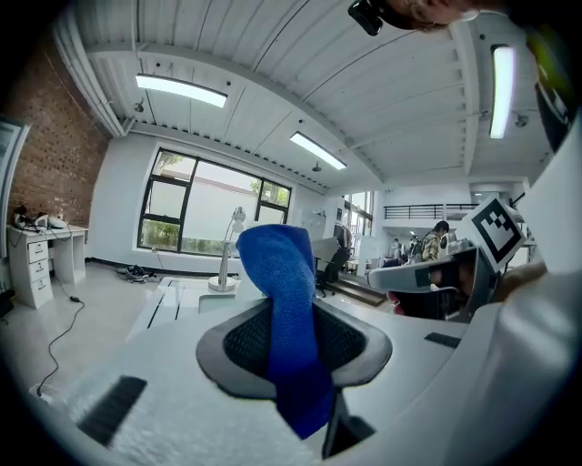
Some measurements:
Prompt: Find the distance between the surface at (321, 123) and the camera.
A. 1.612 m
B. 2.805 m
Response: A

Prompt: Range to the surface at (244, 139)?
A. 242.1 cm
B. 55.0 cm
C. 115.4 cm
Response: A

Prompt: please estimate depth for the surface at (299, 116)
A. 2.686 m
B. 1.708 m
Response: B

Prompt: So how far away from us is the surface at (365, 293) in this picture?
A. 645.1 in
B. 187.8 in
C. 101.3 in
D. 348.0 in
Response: C

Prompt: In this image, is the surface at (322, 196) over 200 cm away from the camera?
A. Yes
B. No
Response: A

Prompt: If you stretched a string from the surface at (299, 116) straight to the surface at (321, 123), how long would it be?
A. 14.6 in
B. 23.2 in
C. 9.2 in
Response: A

